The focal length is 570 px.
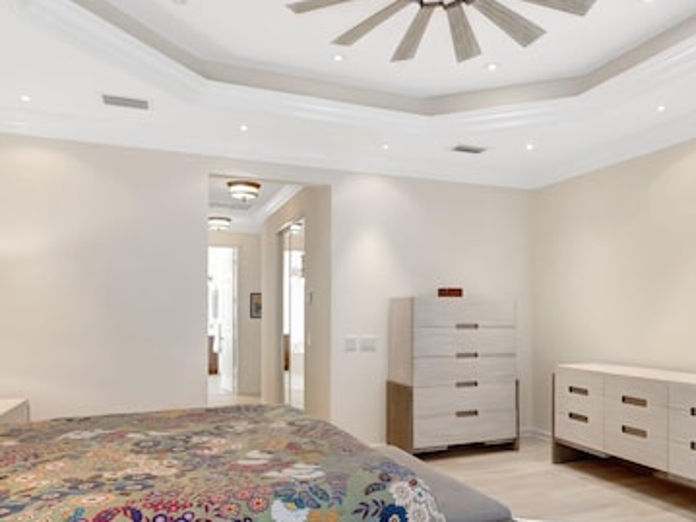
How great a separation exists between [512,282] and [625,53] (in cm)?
247

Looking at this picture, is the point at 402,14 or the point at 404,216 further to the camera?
the point at 404,216

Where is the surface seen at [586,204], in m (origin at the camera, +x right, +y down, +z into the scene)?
(2.10, -0.48, 4.86)

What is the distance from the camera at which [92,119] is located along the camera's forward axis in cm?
431

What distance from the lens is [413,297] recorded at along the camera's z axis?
15.3 ft

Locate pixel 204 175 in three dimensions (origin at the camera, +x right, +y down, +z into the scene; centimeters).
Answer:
(-109, -64, 466)

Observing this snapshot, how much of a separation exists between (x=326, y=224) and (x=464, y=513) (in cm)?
336

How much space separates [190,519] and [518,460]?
360 cm

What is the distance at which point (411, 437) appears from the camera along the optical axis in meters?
4.47

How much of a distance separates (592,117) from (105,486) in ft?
12.2

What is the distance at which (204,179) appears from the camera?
465 centimetres

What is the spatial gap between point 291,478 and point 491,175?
4301 millimetres

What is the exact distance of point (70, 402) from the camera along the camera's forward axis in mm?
4159

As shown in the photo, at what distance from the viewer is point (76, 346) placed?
4233 millimetres

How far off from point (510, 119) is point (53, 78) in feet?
9.54

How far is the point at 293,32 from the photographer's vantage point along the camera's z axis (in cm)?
341

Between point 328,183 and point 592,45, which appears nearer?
point 592,45

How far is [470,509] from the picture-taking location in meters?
2.05

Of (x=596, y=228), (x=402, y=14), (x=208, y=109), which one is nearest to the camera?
(x=402, y=14)

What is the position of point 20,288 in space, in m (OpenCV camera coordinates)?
(-2.23, 0.21, 4.16)

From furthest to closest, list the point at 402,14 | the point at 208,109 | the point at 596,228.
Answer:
the point at 596,228 → the point at 208,109 → the point at 402,14

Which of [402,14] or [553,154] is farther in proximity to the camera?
[553,154]

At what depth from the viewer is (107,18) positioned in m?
3.21
